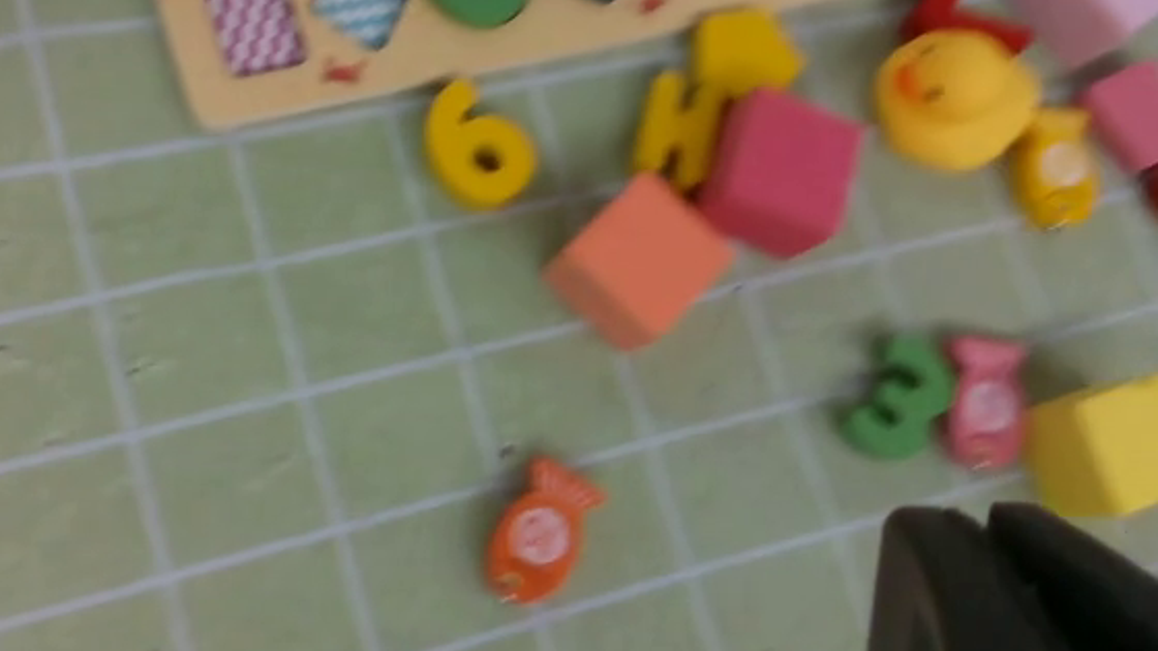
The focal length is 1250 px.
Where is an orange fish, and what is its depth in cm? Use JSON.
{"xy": [540, 532], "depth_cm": 35.7}
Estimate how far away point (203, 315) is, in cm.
36.6
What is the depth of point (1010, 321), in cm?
42.3
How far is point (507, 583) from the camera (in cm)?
35.5
